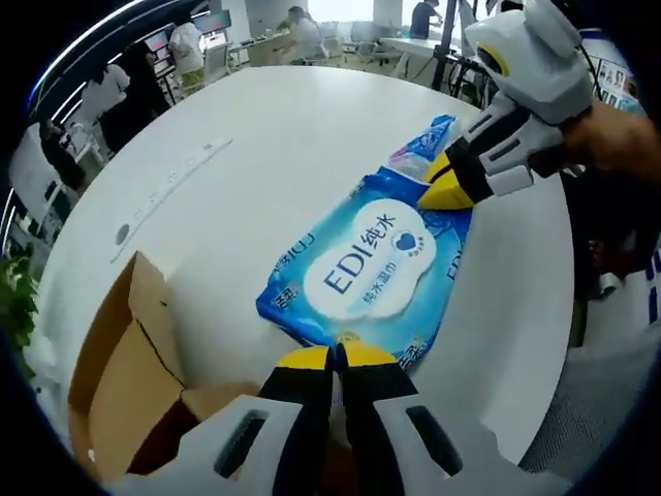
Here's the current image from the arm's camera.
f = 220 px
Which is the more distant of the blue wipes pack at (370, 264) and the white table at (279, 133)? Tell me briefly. The white table is further.
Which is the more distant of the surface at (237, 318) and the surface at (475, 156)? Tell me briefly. The surface at (237, 318) is further.
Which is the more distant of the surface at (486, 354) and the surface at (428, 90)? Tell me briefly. The surface at (428, 90) is further.
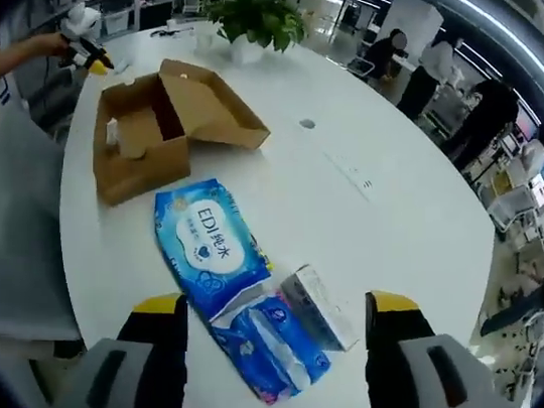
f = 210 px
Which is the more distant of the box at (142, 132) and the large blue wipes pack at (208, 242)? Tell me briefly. The box is further.
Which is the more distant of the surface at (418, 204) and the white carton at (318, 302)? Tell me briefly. The surface at (418, 204) is further.
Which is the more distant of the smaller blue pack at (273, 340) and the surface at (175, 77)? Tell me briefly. The surface at (175, 77) is further.
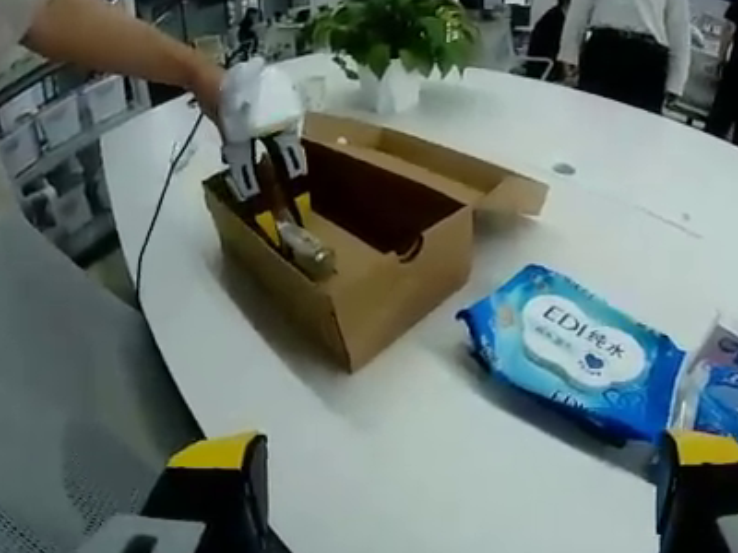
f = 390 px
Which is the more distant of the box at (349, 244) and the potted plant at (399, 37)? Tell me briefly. The potted plant is further.
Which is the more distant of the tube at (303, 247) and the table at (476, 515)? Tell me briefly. The tube is further.
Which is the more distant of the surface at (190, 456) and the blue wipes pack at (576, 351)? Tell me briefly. The blue wipes pack at (576, 351) is further.
